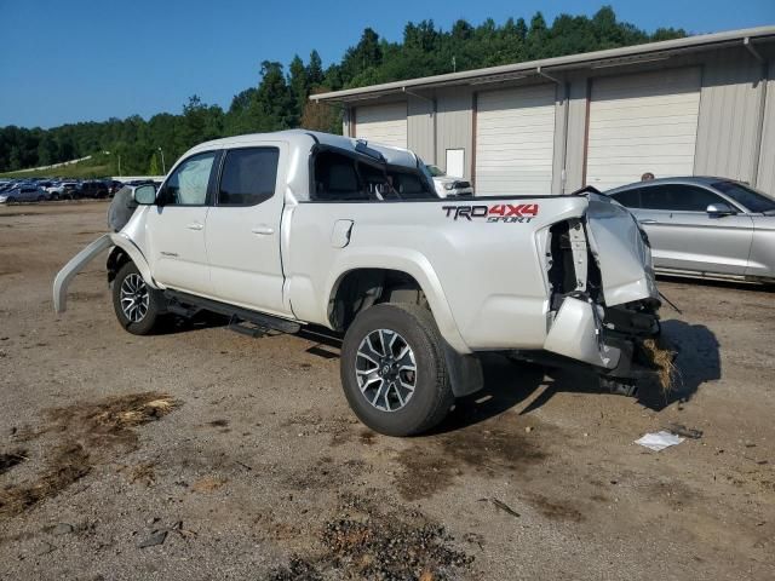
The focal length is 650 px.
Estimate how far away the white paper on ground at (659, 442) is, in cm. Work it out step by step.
Edge pixels: (636, 444), (683, 437)
True size ≈ 30.3 cm
Size in the image = √((683 - 636)² + (444 - 437)²) = 48 px
Depth = focal length × true size / size in the image = 650 × 30.3 / 48 = 410.3 cm
